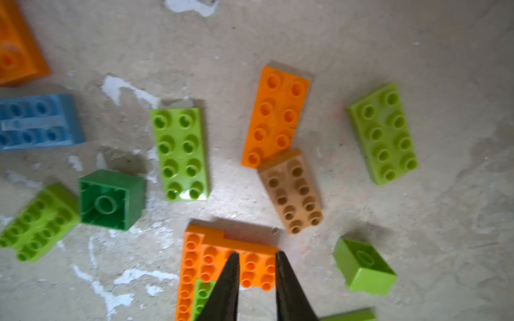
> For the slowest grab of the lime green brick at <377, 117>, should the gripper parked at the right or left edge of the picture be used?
left
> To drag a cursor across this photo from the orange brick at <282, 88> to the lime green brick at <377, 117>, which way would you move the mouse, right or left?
right
